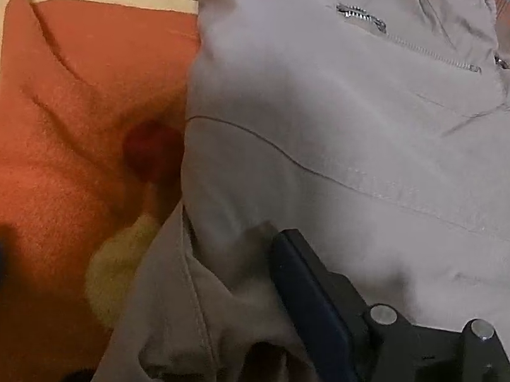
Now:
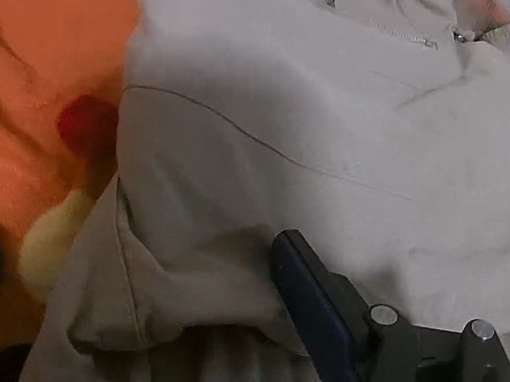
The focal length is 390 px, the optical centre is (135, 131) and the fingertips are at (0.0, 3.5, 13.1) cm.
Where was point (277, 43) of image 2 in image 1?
[332, 68]
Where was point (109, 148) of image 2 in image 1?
[175, 175]
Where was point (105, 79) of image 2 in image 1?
[168, 103]
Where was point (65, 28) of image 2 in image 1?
[125, 48]
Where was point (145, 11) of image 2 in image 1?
[206, 33]
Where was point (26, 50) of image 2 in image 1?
[86, 69]
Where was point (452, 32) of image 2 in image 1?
[494, 57]
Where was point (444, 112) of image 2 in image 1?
[488, 139]
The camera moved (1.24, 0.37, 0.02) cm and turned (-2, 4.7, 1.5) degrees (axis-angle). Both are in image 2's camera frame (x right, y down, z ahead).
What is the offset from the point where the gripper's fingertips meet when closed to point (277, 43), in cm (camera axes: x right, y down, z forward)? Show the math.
In image 1: (332, 68)
Lens distortion: too large to triangulate
Depth: about 14.1 cm
Right of the camera: about 5.5 cm
Down from the camera: about -3.4 cm
Offset = (right, down, depth) - fingertips = (5.5, -3.4, 14.1) - (0.0, 3.5, 13.1) = (5.5, -6.9, 1.0) cm
Between the fingers? no
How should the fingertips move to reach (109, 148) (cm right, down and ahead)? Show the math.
In image 1: (175, 175)
Lens distortion: small
Without the rotation = (175, 175) rotated by (2, -4.7, -1.5) degrees = (144, 160)
Shift in x = 144 - 109 = 35 px
Pixels from centre = 144 - 135 = 9 px
Depth = (focal length * move right - pixels from centre * move ahead) / shift = (390 * 1.24 - 9 * 0.02) / 35 = (483.6 - 0.18) / 35 = 483.42 / 35 = 13.8 cm
Right of the camera = (x - centre x) * depth / focal length = (109 - 135) * 13.8 / 390 = -0.9 cm
Down from the camera = (y - centre y) * depth / focal length = (148 - 131) * 13.8 / 390 = 0.6 cm
Offset = (right, down, depth) - fingertips = (-0.9, 0.6, 13.8) - (0.0, 3.5, 13.1) = (-0.9, -2.9, 0.7) cm
Between the fingers? no
